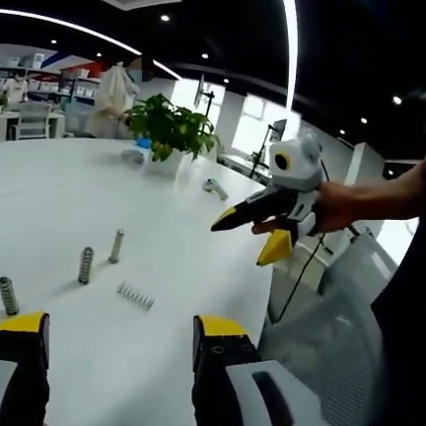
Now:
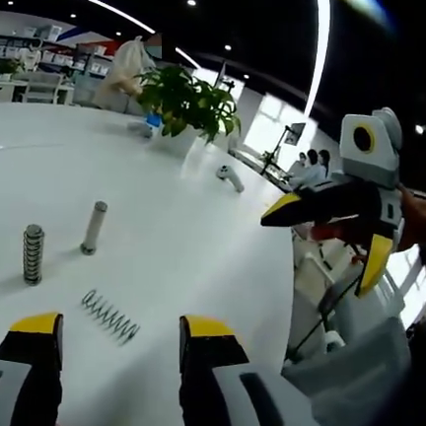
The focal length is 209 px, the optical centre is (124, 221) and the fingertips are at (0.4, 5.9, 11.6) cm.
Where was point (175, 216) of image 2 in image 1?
[171, 230]
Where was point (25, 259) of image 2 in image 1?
[81, 268]
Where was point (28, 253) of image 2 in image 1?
[84, 264]
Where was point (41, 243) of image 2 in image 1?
[92, 258]
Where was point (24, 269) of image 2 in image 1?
[79, 275]
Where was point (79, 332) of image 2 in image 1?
[118, 308]
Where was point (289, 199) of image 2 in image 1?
[228, 212]
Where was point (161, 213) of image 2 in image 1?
[160, 229]
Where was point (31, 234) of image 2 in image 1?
[87, 252]
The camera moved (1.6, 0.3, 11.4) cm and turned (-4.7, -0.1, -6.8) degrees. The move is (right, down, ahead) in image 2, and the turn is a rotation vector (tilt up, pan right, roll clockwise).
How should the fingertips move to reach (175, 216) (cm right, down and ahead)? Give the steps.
Same point in image 1: (171, 230)
Lens distortion: small
Without the rotation = (171, 230) rotated by (4.7, 0.1, 6.8) degrees = (171, 218)
Parallax in x = 171 - 175 = -4 px, too small to triangulate
Estimated depth ~ 33.9 cm
Right of the camera = (x - centre x) * depth / focal length = (175 - 124) * 33.9 / 209 = 8.3 cm
Down from the camera = (y - centre y) * depth / focal length = (216 - 221) * 33.9 / 209 = -0.8 cm
Offset = (right, down, depth) - fingertips = (8.3, -0.8, 33.9) - (0.4, 5.9, 11.6) = (7.9, -6.7, 22.3) cm
Would closing now pinch that exact spot? no
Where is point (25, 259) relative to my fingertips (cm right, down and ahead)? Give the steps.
Same point in image 1: (81, 268)
Lens distortion: too large to triangulate
Estimated depth ~ 14.5 cm
Right of the camera ~ -7.6 cm
Down from the camera ~ 3.0 cm
Offset = (right, down, depth) - fingertips = (-7.6, 3.0, 14.5) - (0.4, 5.9, 11.6) = (-8.0, -2.9, 2.9) cm
Would closing now pinch that exact spot? no
